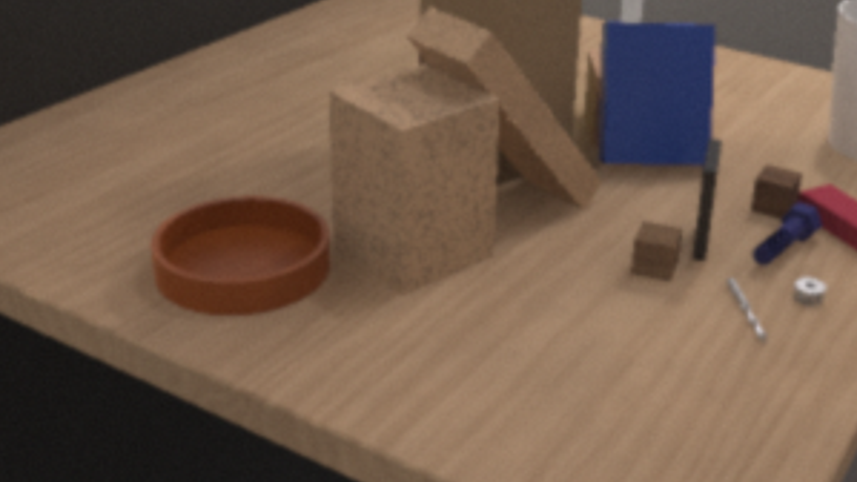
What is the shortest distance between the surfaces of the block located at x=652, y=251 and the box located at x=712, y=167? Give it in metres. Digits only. 0.011
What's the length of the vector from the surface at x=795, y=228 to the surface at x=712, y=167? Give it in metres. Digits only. 0.092
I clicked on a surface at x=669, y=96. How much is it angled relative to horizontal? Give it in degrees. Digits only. 70
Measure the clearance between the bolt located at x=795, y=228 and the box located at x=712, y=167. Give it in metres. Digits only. 0.032
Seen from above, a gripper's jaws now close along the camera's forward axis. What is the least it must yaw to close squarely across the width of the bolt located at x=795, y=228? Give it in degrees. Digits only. 49
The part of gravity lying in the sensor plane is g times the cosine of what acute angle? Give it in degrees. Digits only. 30
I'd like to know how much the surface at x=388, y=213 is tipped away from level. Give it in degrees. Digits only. 90
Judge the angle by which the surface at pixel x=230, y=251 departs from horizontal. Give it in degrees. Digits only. 0
